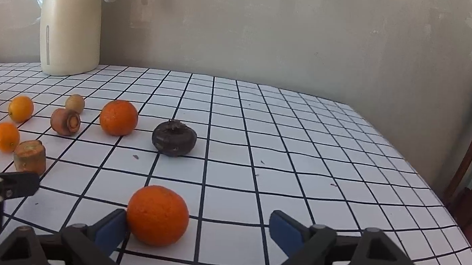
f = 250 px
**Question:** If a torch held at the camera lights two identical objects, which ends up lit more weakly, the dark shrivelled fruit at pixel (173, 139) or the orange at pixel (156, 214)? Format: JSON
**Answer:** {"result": "the dark shrivelled fruit"}

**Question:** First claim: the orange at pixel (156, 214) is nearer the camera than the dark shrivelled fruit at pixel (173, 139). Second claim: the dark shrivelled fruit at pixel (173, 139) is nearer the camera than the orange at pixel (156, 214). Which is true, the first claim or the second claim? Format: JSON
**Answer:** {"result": "the first claim"}

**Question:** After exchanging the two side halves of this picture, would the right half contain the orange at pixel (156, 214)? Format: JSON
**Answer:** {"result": "yes"}

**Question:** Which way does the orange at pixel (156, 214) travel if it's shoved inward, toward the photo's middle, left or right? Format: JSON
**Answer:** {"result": "right"}

